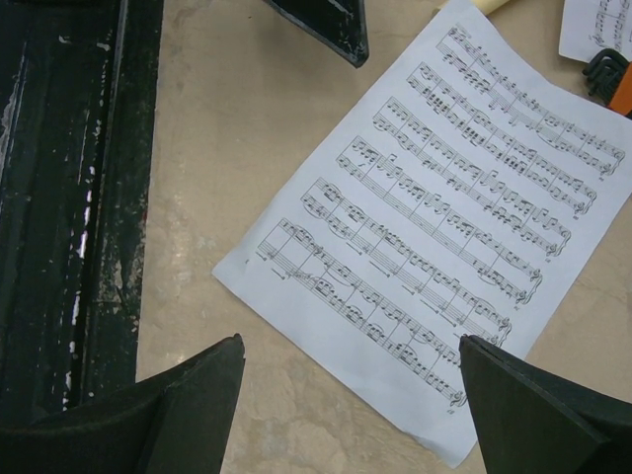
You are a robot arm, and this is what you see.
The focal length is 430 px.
distance camera to the point at (229, 124)	34.5 cm
the point at (497, 339) z distance from camera	28.6 cm
the point at (59, 401) z-depth	28.3 cm
